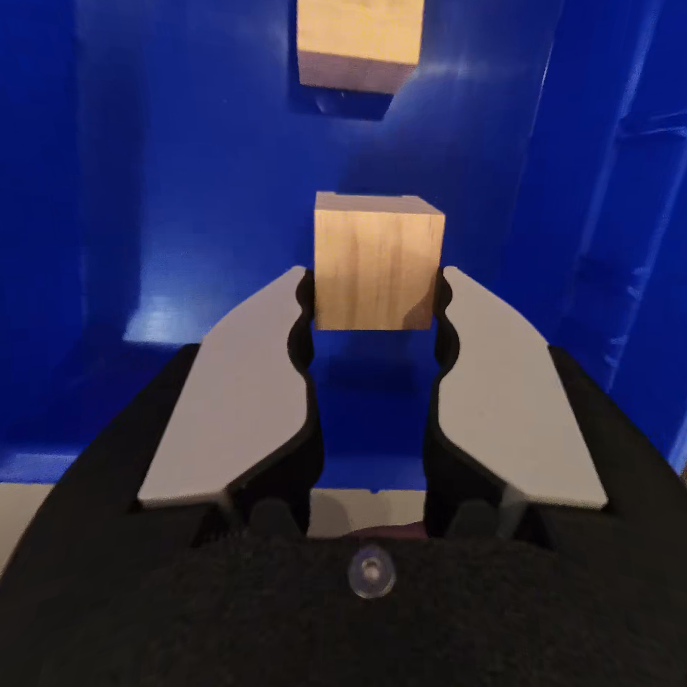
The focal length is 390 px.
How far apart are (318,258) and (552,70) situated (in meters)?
0.136

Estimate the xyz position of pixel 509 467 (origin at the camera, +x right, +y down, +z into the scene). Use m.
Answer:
(0.028, 0.020, 0.066)

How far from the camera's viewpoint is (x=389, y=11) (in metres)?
0.109

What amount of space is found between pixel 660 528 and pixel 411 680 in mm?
42

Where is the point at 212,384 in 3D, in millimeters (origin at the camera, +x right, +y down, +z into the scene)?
(-26, 8, 85)

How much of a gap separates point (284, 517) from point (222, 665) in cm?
1.8

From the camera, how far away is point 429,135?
0.158 metres

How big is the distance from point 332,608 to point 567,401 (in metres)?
0.056

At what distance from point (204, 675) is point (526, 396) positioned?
0.213 ft

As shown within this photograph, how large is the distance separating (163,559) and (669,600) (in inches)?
2.64

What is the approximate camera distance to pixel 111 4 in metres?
0.135

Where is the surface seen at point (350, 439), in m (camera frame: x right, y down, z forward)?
(0.004, 0.039, 0.171)

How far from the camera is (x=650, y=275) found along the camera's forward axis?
11.0cm

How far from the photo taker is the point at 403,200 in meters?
0.130

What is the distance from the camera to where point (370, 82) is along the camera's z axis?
13.6cm

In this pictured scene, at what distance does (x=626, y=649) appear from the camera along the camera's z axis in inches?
1.75

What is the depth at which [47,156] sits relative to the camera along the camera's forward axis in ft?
0.453

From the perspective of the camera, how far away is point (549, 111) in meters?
0.149
